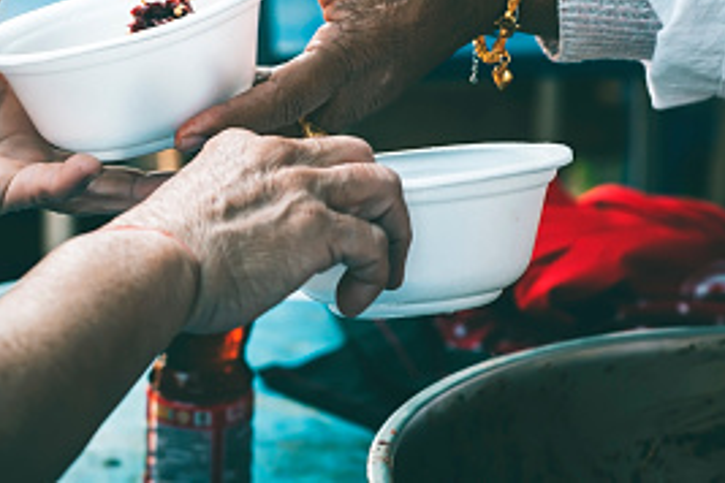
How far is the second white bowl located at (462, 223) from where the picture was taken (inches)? approx. 36.2 in
